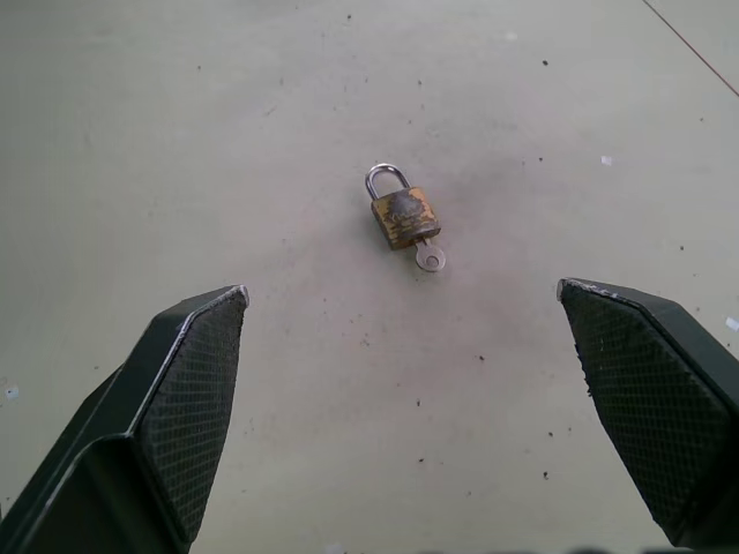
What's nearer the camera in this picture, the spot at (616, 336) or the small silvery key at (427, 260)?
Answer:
The spot at (616, 336).
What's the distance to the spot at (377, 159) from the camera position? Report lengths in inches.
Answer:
9.0 in.
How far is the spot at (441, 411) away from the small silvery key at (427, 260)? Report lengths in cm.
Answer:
6.6 cm.
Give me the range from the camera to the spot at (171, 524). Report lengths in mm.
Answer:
64 mm.
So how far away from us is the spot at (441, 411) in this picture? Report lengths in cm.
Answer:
17.0 cm.
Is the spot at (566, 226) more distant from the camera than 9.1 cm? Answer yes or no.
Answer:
Yes.
